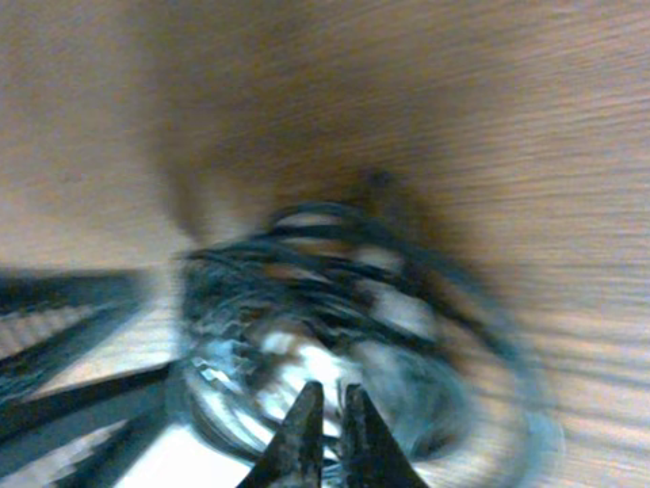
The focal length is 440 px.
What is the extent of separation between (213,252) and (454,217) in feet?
0.255

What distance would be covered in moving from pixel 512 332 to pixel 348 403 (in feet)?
0.170

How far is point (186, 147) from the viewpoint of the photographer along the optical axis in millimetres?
150

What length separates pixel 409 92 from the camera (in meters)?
0.102

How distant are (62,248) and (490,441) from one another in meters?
0.214

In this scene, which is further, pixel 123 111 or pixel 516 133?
pixel 123 111

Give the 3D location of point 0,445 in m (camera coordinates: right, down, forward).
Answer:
(-0.068, 0.042, 0.093)

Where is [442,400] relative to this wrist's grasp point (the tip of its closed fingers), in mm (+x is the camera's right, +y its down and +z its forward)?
(30, 9, 26)

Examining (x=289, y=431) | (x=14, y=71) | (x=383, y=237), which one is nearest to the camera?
(x=289, y=431)

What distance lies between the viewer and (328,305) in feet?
0.416

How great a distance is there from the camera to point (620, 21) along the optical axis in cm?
7.7

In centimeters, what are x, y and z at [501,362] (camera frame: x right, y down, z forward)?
(4.6, 3.1, 11.3)

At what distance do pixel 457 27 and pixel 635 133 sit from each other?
41 millimetres

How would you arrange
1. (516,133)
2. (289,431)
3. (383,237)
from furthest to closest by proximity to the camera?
(383,237) → (516,133) → (289,431)

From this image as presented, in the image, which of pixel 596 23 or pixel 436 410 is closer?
pixel 596 23

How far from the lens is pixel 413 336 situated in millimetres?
118

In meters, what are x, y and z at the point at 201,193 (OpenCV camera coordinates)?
(-0.043, -0.018, 0.154)

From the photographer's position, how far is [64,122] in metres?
0.186

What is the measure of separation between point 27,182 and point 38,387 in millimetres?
118

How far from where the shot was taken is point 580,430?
108 mm

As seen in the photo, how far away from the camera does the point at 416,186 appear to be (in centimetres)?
11.0

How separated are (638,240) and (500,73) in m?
0.044

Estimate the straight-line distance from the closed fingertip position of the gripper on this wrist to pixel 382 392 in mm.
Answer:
34

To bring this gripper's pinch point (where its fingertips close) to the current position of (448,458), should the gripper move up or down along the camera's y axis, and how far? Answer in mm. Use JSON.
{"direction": "down", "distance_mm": 29}

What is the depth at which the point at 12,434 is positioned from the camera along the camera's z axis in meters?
0.096

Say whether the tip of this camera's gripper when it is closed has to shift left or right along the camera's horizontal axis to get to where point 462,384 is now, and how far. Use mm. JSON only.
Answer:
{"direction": "right", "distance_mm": 35}

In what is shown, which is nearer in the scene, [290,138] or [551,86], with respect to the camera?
[551,86]
